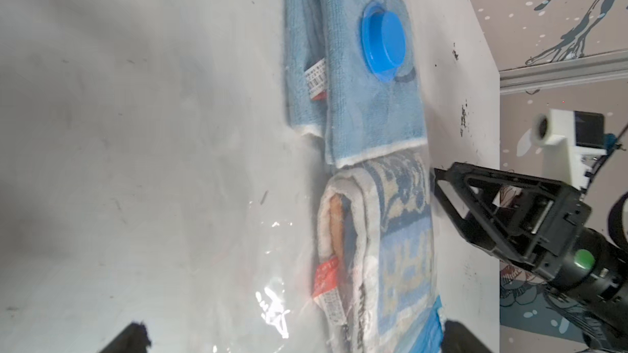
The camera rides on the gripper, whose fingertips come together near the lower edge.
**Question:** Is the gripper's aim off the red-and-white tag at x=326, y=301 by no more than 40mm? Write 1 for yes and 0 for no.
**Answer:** 0

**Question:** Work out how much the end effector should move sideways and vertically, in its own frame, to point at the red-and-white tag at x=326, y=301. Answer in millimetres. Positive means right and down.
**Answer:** (23, 99)

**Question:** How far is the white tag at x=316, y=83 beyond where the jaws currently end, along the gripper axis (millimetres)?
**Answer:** 147

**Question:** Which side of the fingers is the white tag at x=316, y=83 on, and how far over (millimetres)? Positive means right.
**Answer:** 15

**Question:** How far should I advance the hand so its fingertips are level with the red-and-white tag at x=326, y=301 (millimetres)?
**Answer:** 94

